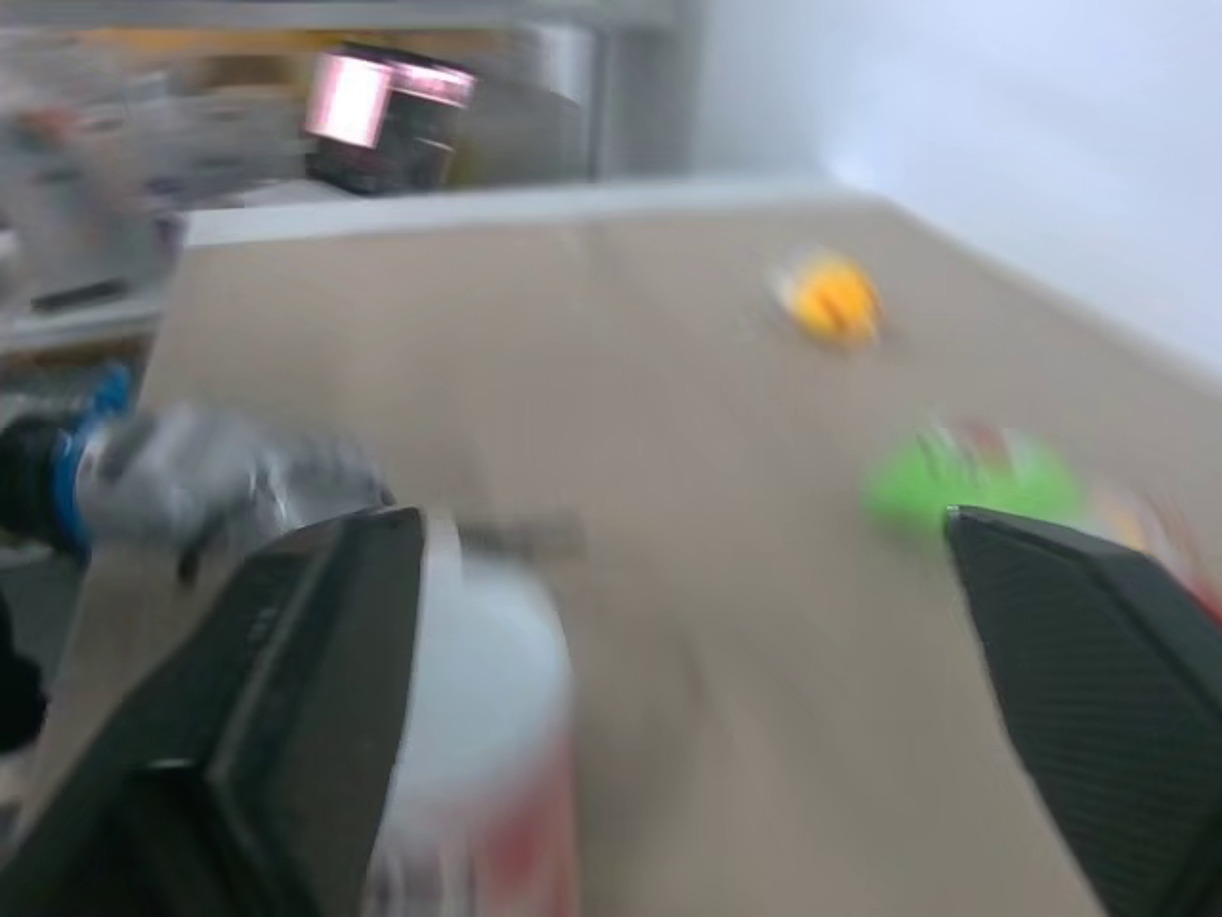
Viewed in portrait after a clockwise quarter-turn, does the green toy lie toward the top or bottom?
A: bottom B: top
A

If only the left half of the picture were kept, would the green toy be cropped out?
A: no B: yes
B

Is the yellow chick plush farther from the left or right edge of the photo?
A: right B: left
B

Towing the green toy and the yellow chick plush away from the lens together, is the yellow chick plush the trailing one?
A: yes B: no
B

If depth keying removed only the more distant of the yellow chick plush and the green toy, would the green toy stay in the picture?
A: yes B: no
A

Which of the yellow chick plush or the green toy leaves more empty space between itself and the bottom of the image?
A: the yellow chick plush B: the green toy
A

